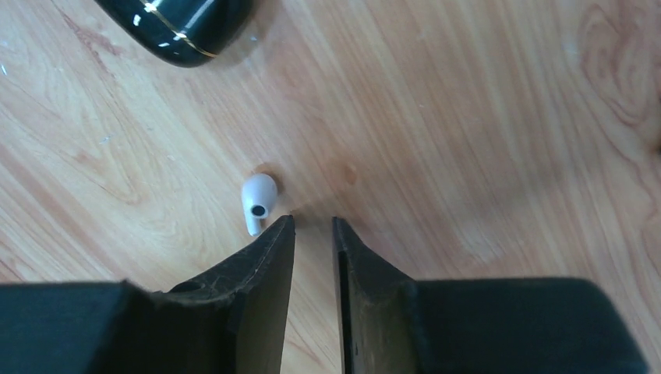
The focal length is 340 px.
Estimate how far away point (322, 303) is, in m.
0.17
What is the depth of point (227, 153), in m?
0.14
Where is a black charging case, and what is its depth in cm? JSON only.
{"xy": [183, 23], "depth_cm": 10.0}
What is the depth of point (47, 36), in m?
0.13
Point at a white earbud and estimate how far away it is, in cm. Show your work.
Position in the image: (257, 202)
Opposite edges: (242, 204), (274, 204)
Size in the image = 274 − 242 = 32 px
Actual size ≈ 1.3 cm
Distance from the camera = focal length × actual size / size in the image = 340 × 1.3 / 32 = 13.8 cm
